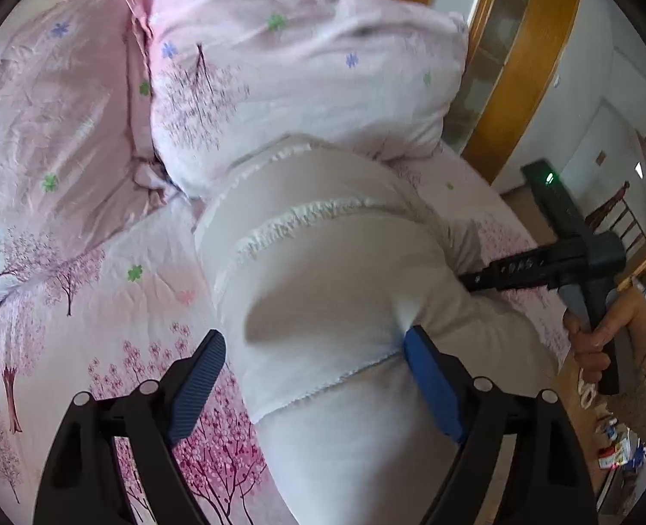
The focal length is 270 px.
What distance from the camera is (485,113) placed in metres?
1.118

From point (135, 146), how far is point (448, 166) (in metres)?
0.588

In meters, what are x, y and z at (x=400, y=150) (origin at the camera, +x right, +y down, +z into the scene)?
(0.138, -0.198, 0.426)

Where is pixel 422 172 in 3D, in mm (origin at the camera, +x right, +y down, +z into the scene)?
(198, -178, 477)

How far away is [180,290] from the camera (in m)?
0.263

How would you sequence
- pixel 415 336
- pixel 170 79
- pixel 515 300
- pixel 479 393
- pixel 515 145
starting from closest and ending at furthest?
pixel 479 393, pixel 415 336, pixel 170 79, pixel 515 300, pixel 515 145

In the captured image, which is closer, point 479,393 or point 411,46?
point 479,393

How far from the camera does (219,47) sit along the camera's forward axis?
20.9 cm

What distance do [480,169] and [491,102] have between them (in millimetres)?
429

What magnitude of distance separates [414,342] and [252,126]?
29.9 centimetres

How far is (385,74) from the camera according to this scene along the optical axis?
28.5 cm

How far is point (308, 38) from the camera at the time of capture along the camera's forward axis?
0.757ft

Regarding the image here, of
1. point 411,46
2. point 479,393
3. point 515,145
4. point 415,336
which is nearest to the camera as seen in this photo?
point 479,393

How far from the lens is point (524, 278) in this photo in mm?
165

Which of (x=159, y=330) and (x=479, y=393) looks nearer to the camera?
(x=479, y=393)

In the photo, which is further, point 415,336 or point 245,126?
point 245,126

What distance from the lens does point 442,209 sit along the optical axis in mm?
427

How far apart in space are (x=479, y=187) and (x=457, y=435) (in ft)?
1.890

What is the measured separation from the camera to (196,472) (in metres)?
0.162

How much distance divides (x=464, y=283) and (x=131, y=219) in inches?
16.38

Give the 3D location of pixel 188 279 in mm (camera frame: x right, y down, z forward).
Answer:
(-151, 19, 271)

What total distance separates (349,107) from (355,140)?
57mm

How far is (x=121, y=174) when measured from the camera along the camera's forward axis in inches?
10.30
